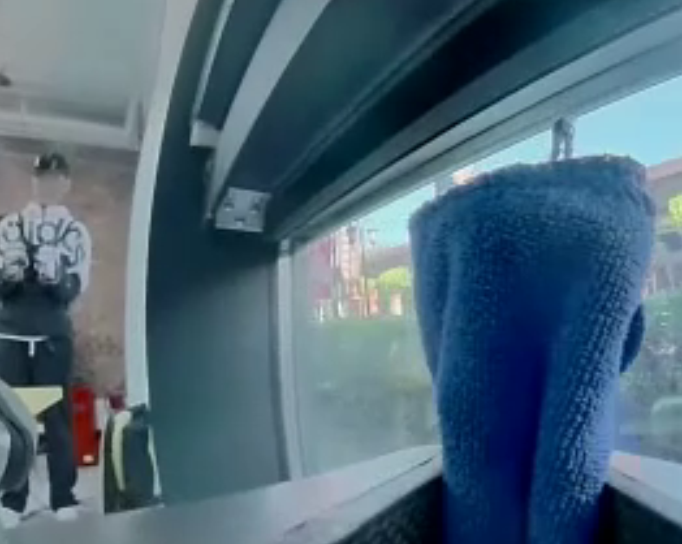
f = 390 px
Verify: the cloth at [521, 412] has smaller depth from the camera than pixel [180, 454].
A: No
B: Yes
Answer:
B
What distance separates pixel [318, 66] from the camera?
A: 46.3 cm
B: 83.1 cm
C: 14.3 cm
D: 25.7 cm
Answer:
C
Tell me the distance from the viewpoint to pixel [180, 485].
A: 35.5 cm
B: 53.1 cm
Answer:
A
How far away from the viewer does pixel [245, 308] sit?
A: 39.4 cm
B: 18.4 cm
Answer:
A
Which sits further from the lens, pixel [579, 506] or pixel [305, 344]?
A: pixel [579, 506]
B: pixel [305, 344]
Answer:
B
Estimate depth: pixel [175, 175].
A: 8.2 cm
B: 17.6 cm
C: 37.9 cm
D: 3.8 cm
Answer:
C
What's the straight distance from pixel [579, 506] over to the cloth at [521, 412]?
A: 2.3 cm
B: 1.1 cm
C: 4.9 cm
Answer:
A
